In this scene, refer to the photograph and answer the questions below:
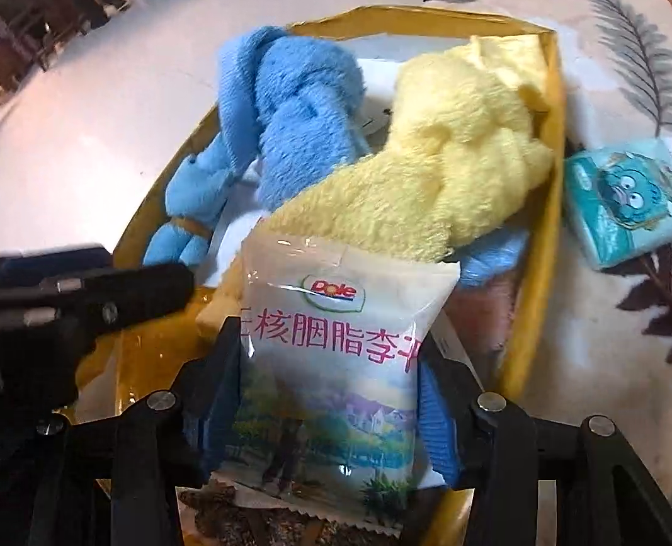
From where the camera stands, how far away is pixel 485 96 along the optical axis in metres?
0.105

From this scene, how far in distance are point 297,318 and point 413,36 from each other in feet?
0.638

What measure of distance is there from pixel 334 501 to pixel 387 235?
8.1 cm

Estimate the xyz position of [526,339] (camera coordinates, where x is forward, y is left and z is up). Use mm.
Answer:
(111, -60, -22)

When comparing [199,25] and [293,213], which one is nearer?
[293,213]

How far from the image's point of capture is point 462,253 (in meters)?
0.130

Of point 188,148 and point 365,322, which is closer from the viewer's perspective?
point 365,322

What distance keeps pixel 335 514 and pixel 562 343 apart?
11.6 centimetres

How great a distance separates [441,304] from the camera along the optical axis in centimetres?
10.2

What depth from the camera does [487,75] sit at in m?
0.114

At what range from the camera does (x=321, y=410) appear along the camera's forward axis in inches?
4.02

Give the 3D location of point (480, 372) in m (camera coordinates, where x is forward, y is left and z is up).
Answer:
(0.127, -0.051, -0.036)

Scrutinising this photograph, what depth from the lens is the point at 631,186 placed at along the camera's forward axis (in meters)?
0.141

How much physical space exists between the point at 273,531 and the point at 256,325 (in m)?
0.068

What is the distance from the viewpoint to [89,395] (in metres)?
0.177

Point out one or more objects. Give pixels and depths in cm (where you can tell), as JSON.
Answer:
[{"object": "yellow-rimmed box", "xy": [553, 89], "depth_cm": 14.7}, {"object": "teal tissue pack", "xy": [629, 203], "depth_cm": 13.9}, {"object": "knotted blue plush towel", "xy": [301, 102], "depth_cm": 15.7}, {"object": "leaf-patterned blanket", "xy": [642, 33]}, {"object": "yellow plush towel", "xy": [459, 152], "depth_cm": 11.2}, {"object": "white Dole snack packet", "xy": [339, 329], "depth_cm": 10.2}]

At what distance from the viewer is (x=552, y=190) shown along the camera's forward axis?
12.5 centimetres

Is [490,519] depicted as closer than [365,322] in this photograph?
Yes
